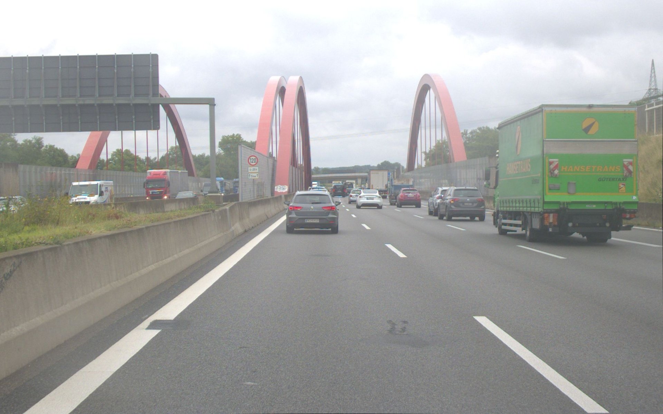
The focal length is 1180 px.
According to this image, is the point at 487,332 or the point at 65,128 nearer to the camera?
the point at 487,332

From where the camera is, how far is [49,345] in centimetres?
1049

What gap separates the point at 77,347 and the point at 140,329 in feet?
5.11

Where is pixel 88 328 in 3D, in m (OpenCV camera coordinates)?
(-2.46, 1.27, 12.08)

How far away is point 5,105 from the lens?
77.1 metres

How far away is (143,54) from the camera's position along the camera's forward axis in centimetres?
7727

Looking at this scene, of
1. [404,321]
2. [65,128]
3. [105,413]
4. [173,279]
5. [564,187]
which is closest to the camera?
[105,413]

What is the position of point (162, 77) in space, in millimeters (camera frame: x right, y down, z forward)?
(-10904, -8153, 77287)

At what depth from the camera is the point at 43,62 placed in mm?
77426

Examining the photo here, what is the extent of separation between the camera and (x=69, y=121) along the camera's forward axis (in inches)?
3052

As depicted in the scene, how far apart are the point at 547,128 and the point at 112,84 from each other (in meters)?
49.5

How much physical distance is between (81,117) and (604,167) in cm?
5246

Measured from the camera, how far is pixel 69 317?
11501mm

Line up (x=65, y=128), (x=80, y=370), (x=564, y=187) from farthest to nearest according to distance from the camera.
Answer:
1. (x=65, y=128)
2. (x=564, y=187)
3. (x=80, y=370)

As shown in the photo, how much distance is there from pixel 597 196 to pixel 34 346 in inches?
890

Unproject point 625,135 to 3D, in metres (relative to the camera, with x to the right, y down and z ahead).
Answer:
(7.65, -1.74, 30.59)

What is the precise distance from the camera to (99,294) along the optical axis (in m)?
13.2

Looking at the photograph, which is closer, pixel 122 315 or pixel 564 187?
pixel 122 315

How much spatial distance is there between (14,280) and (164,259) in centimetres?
874

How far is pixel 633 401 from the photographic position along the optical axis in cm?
864

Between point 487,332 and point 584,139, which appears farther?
point 584,139

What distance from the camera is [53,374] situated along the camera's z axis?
31.8 feet

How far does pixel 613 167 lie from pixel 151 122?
2000 inches
